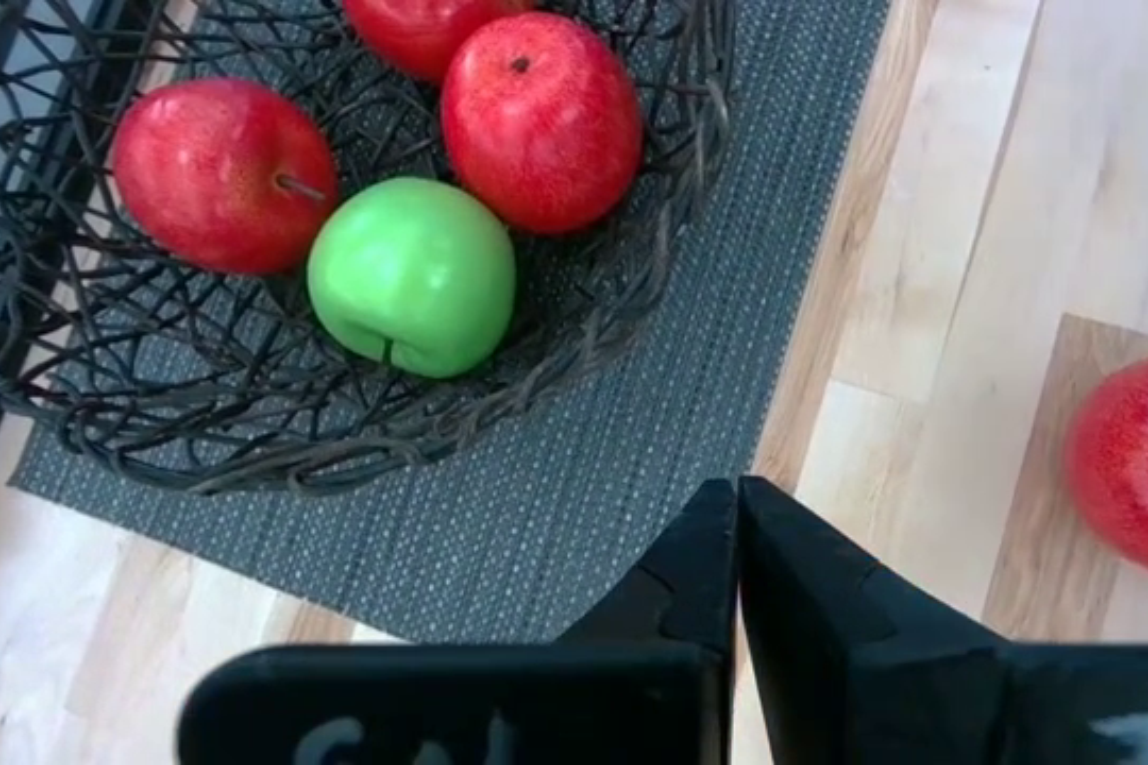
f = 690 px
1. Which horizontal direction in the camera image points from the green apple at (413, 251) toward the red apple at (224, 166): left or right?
left
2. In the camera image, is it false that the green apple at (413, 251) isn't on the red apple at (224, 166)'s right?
yes
